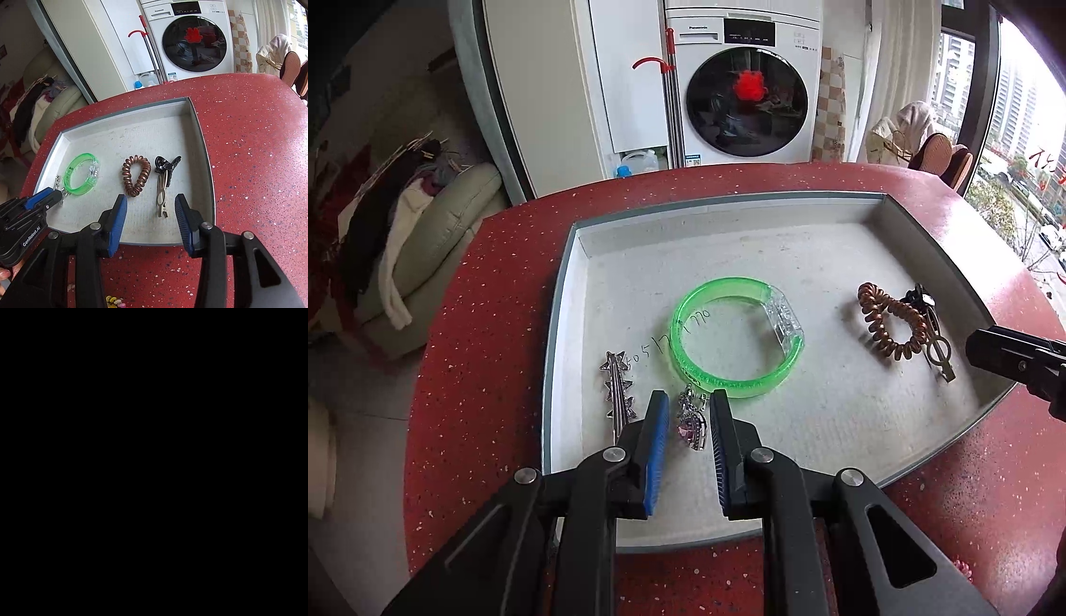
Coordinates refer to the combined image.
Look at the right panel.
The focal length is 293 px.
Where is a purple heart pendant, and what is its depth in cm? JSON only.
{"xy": [691, 426], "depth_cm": 13.1}
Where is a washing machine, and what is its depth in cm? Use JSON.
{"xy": [744, 85], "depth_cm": 81.9}
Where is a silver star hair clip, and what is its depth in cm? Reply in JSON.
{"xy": [618, 386], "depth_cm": 15.0}
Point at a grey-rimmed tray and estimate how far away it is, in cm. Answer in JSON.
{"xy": [573, 265], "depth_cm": 19.0}
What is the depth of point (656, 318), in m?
0.18
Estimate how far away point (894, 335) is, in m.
0.16
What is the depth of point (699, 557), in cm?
10.5
